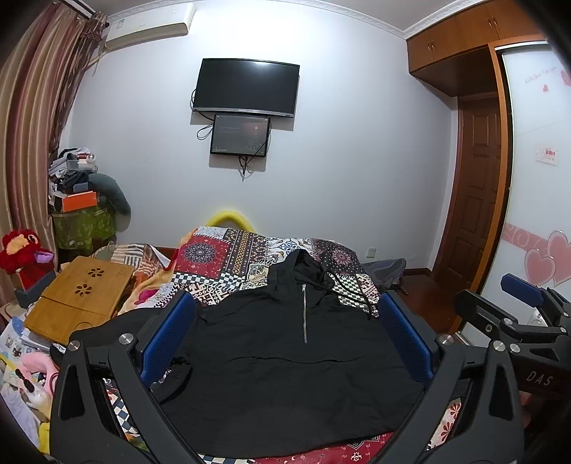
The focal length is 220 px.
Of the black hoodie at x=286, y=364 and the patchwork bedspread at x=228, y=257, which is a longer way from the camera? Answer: the patchwork bedspread
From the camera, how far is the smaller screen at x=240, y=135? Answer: 136.9 cm
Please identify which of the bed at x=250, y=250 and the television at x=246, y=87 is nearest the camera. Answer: the bed
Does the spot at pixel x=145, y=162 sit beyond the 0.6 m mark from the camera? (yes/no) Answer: yes
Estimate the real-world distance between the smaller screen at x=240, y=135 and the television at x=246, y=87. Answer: 35.9 cm
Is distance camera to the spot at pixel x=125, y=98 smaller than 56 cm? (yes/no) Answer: no
